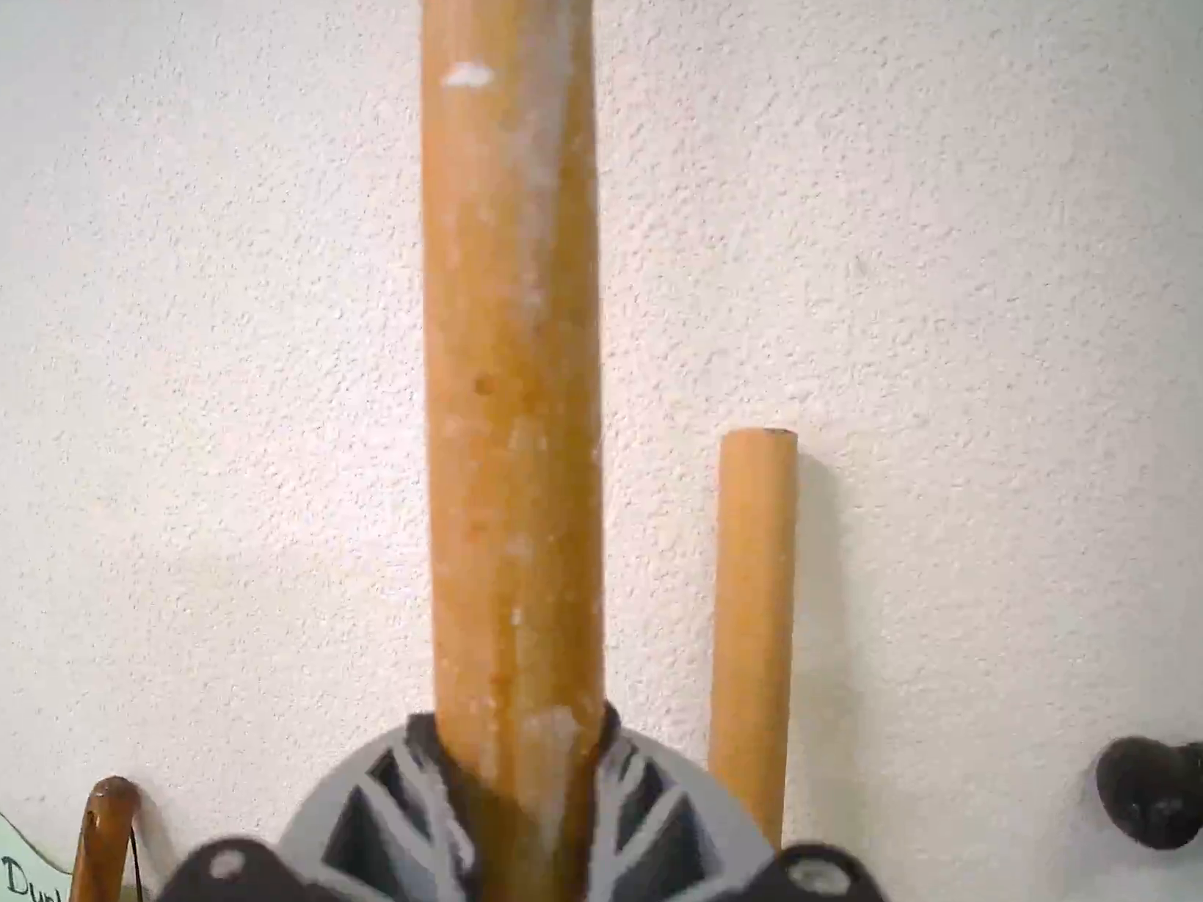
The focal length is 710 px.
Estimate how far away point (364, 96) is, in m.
0.335
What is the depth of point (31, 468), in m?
0.448
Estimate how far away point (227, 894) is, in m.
0.070
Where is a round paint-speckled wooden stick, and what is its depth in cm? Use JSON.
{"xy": [511, 267], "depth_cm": 8.6}
